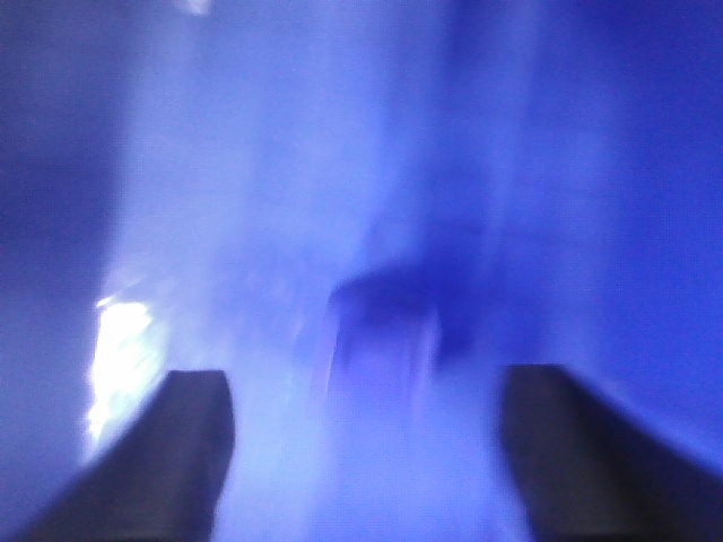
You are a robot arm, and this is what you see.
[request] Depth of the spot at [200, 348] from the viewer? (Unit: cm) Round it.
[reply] ~25 cm
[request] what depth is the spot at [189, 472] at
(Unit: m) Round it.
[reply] ~0.08 m
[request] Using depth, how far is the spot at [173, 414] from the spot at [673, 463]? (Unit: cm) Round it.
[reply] ~7 cm
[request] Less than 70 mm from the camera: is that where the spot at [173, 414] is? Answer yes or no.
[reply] no
